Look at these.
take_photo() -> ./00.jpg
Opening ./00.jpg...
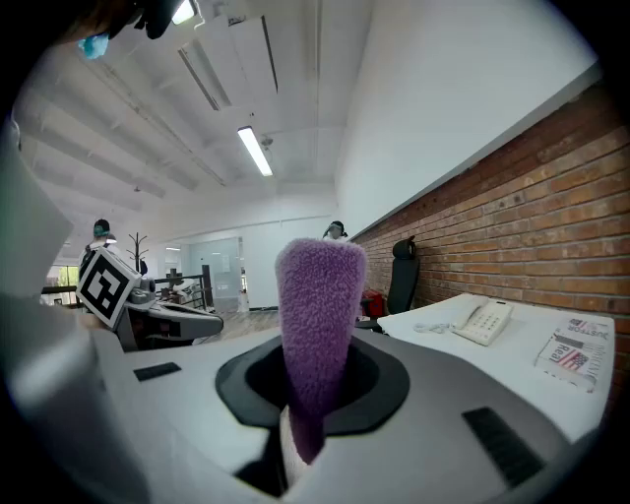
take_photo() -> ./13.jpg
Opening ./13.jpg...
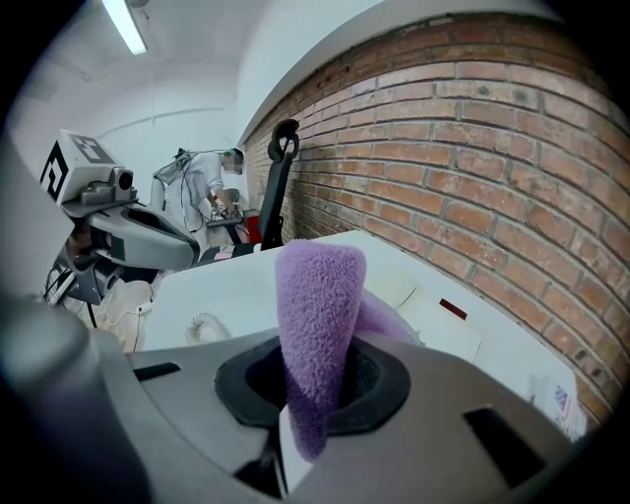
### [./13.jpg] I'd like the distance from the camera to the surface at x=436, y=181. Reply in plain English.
Depth: 0.28 metres.

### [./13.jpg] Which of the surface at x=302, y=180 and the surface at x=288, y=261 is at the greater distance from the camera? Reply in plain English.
The surface at x=302, y=180, by depth.

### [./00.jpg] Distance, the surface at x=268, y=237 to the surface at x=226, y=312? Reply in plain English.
Looks like 2.26 metres.

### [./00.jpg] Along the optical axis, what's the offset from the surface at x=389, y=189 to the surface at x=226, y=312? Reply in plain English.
The gap is 2.17 metres.

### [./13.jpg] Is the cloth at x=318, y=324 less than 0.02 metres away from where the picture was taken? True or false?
false

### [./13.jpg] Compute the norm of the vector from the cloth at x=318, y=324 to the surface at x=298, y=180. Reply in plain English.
Somewhere around 0.91 metres.

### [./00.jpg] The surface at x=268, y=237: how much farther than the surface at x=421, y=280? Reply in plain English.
The gap is 2.51 metres.

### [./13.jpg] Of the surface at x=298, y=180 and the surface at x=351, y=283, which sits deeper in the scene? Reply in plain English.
The farther one is the surface at x=298, y=180.

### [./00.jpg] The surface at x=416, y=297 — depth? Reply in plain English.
Roughly 1.16 metres from the viewpoint.

